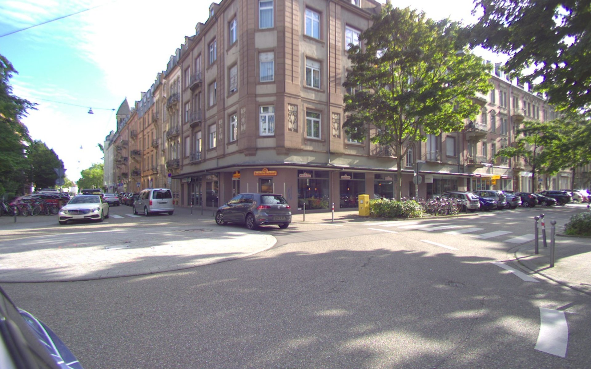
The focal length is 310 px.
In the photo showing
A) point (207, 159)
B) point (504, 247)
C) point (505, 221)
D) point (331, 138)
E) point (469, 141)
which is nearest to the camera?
point (504, 247)

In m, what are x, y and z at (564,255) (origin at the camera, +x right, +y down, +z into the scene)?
(6.62, 1.71, 7.45)

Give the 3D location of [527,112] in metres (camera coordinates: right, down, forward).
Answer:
(34.52, -10.15, 44.83)

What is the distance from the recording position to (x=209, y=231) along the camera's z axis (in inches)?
437

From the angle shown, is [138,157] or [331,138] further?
[138,157]

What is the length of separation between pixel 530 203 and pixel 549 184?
17733mm

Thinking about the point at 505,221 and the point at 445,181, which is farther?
the point at 445,181

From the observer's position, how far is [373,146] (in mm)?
24894

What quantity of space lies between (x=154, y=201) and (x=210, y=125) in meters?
9.09

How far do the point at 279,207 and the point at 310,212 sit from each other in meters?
9.65

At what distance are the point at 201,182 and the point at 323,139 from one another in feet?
47.8

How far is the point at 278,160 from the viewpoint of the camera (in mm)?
20056

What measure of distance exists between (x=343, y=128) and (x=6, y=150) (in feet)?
66.8

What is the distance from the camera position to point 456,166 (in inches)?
1282

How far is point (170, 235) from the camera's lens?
32.7 ft

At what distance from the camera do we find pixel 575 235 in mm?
11065

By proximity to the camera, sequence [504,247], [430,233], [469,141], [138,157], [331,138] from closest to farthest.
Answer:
[504,247] < [430,233] < [331,138] < [469,141] < [138,157]

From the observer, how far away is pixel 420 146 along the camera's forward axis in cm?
2888

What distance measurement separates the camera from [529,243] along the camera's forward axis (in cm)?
967

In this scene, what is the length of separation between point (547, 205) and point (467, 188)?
7.61m

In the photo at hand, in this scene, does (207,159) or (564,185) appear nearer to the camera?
(207,159)

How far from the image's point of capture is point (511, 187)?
40457 mm

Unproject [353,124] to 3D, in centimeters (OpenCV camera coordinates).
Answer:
(371, -342, 1812)
